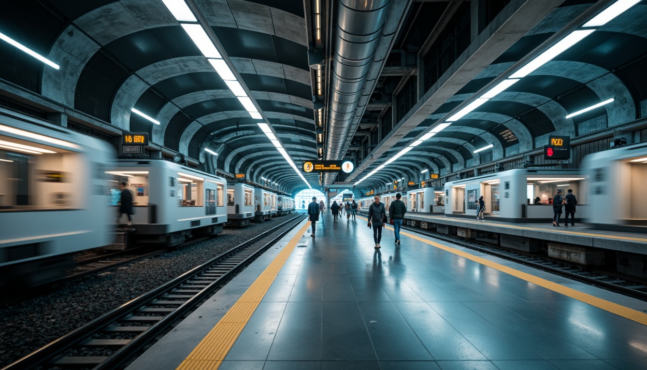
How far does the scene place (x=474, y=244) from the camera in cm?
1165

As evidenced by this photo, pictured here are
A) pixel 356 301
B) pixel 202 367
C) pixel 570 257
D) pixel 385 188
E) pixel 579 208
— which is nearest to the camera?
pixel 202 367

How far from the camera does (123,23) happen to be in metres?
9.94

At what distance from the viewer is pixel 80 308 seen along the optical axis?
14.1 feet

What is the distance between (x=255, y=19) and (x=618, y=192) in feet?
39.1

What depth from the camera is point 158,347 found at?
2.86m

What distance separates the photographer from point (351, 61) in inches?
280

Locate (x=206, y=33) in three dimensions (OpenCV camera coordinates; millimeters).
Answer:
(-2865, -3715, 7255)

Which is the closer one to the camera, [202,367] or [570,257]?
[202,367]

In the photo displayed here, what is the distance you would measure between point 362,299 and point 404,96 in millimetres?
11724

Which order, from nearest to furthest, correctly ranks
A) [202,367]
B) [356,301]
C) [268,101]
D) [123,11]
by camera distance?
[202,367] < [356,301] < [123,11] < [268,101]

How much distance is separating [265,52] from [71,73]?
696cm

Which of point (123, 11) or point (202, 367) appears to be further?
point (123, 11)

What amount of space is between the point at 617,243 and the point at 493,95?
19.7 ft

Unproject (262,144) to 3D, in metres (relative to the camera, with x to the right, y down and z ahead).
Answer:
(-6.00, -3.98, 29.29)

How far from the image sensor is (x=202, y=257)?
8411mm

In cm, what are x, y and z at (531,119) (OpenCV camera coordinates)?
(1249, -392, 1768)

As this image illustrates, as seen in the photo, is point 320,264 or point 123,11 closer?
point 320,264

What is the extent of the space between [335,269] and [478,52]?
19.7 feet

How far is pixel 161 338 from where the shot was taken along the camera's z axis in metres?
3.13

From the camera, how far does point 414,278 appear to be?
546 centimetres

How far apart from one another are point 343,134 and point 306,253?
7864 millimetres

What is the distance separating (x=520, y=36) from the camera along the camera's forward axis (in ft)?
20.7
